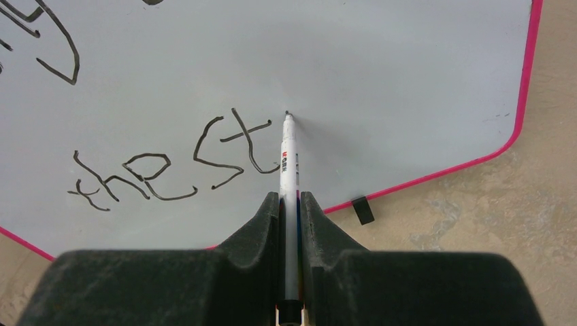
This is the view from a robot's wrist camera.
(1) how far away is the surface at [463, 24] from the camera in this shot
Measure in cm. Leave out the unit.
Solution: 15.9
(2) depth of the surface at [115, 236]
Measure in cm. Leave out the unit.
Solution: 25.9
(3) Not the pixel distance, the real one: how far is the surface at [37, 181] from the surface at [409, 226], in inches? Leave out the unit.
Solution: 12.0
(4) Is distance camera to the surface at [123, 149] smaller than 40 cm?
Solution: Yes
